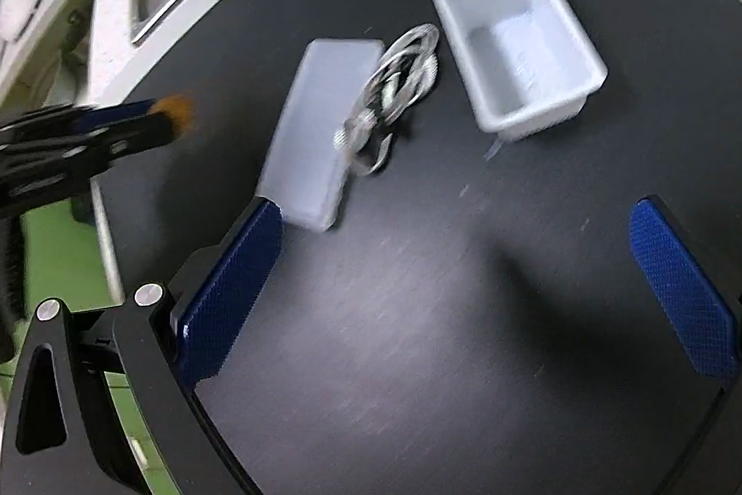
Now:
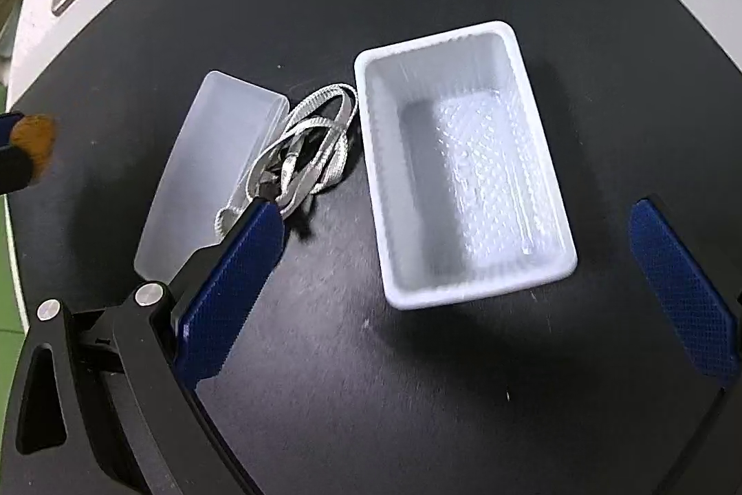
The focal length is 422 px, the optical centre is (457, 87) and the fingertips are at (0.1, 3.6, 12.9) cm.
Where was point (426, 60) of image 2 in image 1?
out of view
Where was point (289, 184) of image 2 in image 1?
[390, 101]
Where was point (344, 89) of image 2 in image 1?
[425, 27]
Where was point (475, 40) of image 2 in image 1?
out of view
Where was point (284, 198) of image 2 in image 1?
[386, 111]
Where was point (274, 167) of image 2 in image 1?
[377, 92]
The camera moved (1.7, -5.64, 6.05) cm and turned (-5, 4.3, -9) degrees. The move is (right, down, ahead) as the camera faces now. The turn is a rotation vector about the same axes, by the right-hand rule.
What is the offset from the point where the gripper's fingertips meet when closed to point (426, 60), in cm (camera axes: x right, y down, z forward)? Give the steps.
Match in image 1: out of view, so can't triangulate
Depth by eye: about 14.0 cm
Right of the camera = (x - centre x) * depth / focal length = (426 - 457) * 14.0 / 422 = -1.0 cm
Down from the camera = (y - centre y) * depth / focal length = (60 - 87) * 14.0 / 422 = -0.9 cm
From the fingertips = (right, down, depth) - fingertips = (-1.0, -0.9, 14.0) - (0.1, 3.6, 12.9) = (-1.1, -4.5, 1.1) cm
Would closing now pinch that exact spot? no
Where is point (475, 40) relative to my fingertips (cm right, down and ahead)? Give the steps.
Match in image 1: out of view, so can't triangulate
Depth by eye: about 13.6 cm
Right of the camera = (x - centre x) * depth / focal length = (475 - 457) * 13.6 / 422 = 0.6 cm
Down from the camera = (y - centre y) * depth / focal length = (40 - 87) * 13.6 / 422 = -1.5 cm
From the fingertips = (right, down, depth) - fingertips = (0.6, -1.5, 13.6) - (0.1, 3.6, 12.9) = (0.5, -5.1, 0.7) cm
Would closing now pinch that exact spot? no
